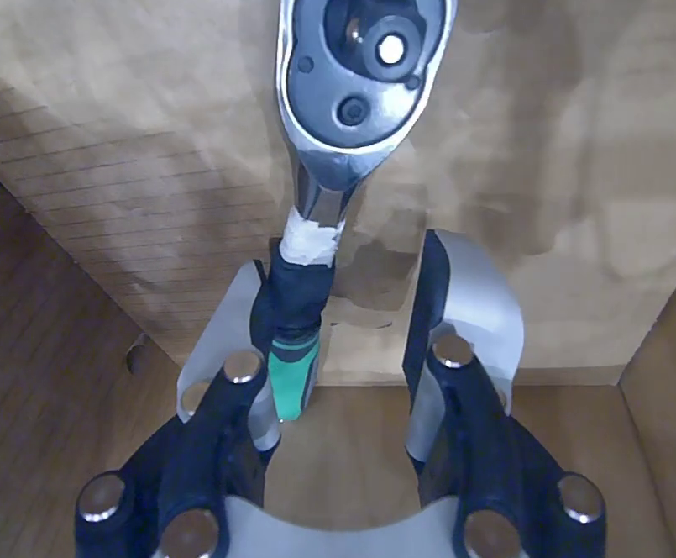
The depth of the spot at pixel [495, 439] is 0.071 m.
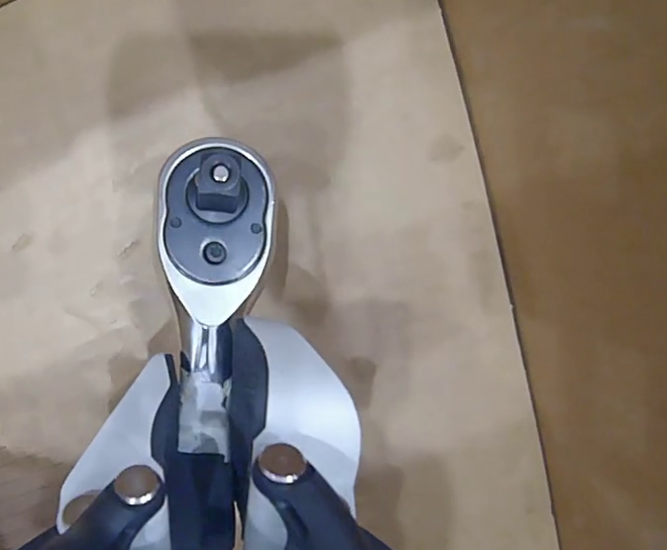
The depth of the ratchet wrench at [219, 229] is 0.121 m.
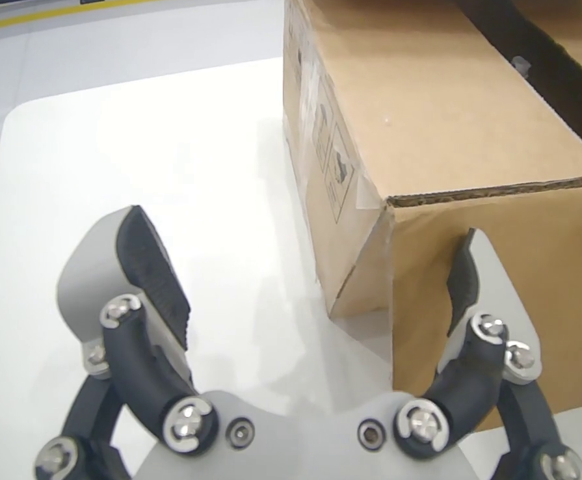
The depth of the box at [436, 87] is 0.143 m.
